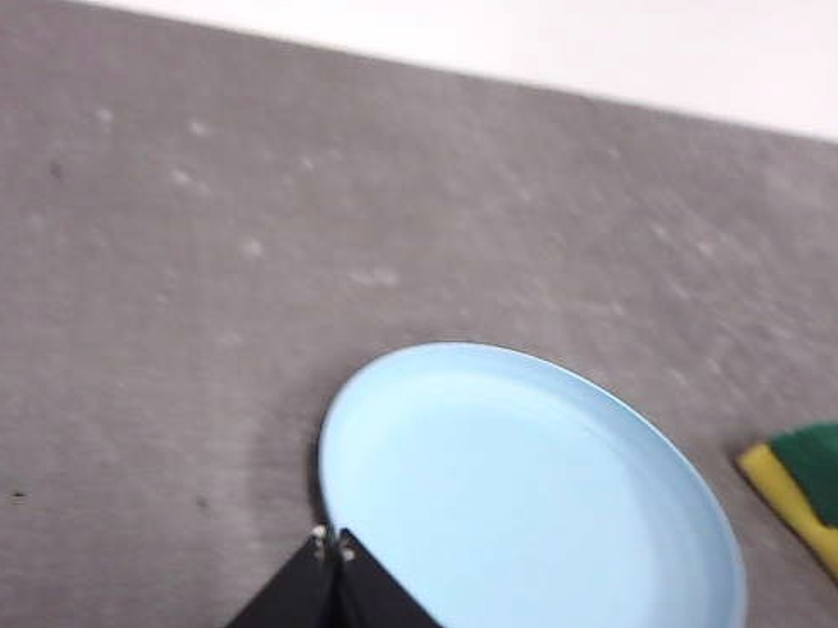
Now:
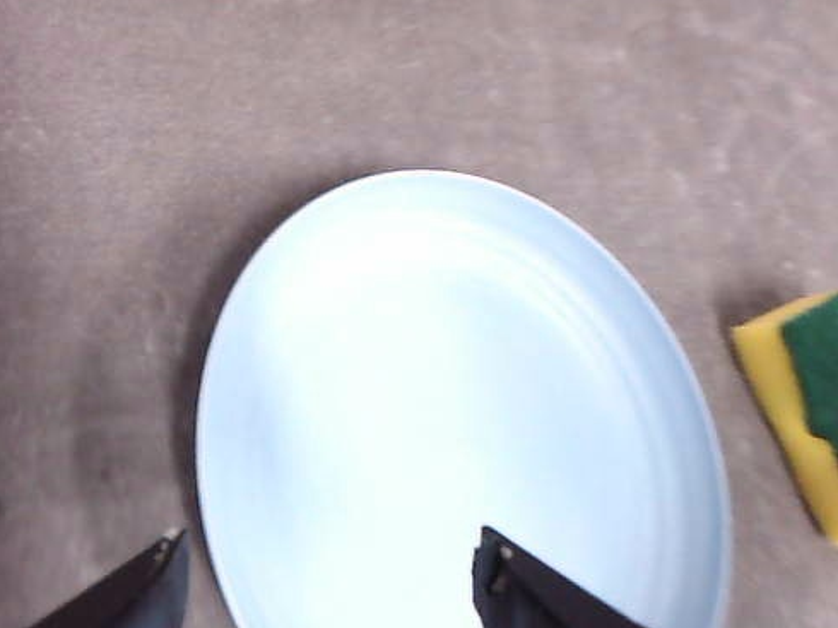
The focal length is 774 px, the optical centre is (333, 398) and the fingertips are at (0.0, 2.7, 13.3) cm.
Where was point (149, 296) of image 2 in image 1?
[295, 413]
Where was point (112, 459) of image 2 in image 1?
[270, 490]
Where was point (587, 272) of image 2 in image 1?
[598, 406]
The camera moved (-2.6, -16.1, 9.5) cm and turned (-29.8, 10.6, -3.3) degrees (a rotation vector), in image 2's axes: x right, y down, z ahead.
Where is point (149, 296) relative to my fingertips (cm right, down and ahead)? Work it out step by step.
Same point in image 1: (295, 413)
Lens distortion: small
With the camera's turn undone = (295, 413) rotated by (29.8, -10.6, 3.3) degrees = (141, -41)
Shift in y = -41 - 296 = -337 px
Pixels from centre = -41 - 398 = -439 px
Depth = (focal length × move down - pixels from centre × move ahead) / shift = (774 × (-16.1) - (-439) × 9.5) / (-337) = (-12461.4 - (-4170.5)) / (-337) = -8290.9 / (-337) = 24.6 cm
Right of the camera = (x - centre x) × depth / focal length = (149 - 333) × 24.6 / 774 = -5.8 cm
Down from the camera = (y - centre y) × depth / focal length = (296 - 398) × 24.6 / 774 = -3.2 cm
From the fingertips = (right, down, depth) - fingertips = (-5.8, -3.2, 24.6) - (0.0, 2.7, 13.3) = (-5.8, -5.9, 11.3) cm
Would closing now pinch that exact spot? no
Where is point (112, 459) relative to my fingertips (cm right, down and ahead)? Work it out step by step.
Same point in image 1: (270, 490)
Lens distortion: small
With the camera's turn undone = (270, 490) rotated by (29.8, -10.6, 3.3) degrees = (114, 55)
Shift in y = 55 - 459 = -404 px
Pixels from centre = 55 - 398 = -343 px
Depth = (focal length × move down - pixels from centre × move ahead) / shift = (774 × (-16.1) - (-343) × 9.5) / (-404) = (-12461.4 - (-3258.5)) / (-404) = -9202.9 / (-404) = 22.8 cm
Right of the camera = (x - centre x) × depth / focal length = (112 - 333) × 22.8 / 774 = -6.5 cm
Down from the camera = (y - centre y) × depth / focal length = (459 - 398) × 22.8 / 774 = 1.8 cm
From the fingertips = (right, down, depth) - fingertips = (-6.5, 1.8, 22.8) - (0.0, 2.7, 13.3) = (-6.5, -0.9, 9.5) cm
Would closing now pinch that exact spot? no
